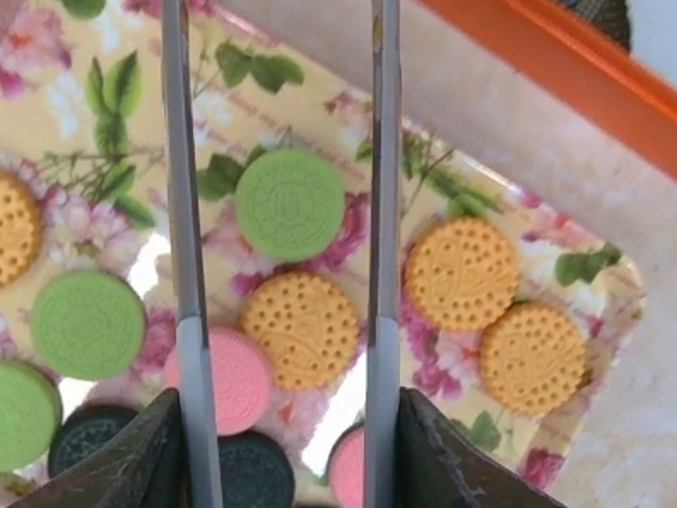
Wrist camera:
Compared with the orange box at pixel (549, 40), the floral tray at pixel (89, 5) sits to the left in the photo.
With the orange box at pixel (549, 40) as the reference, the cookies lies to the left in the picture.
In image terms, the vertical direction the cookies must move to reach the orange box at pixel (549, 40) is up.
